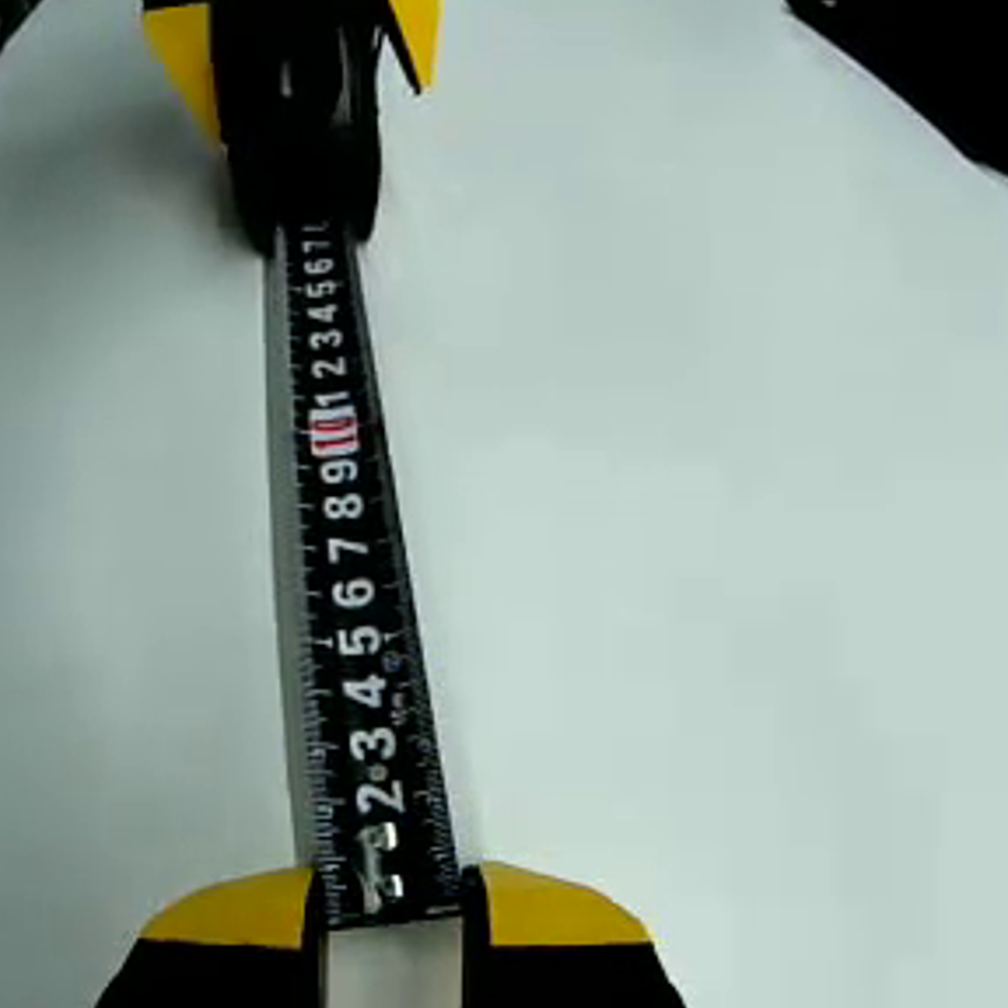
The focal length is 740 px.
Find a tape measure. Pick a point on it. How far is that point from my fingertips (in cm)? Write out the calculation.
Where the fingertips would meet: at (418, 840), depth ≈ 12.5 cm
Tape measure: at (383, 855), depth ≈ 11.6 cm
Ahead = object depth − fingertip depth = 11.6 − 12.5 = -0.9 cm
Right of the fingertips ≈ -0.6 cm
Down from the fingertips ≈ -0.2 cm
Distance = √(ahead² + right² + down²) = √((-0.9)² + (-0.6)² + (-0.2)²) = 1.1 cm
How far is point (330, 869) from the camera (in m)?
0.12
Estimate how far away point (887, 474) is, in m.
0.17
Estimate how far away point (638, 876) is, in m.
0.12
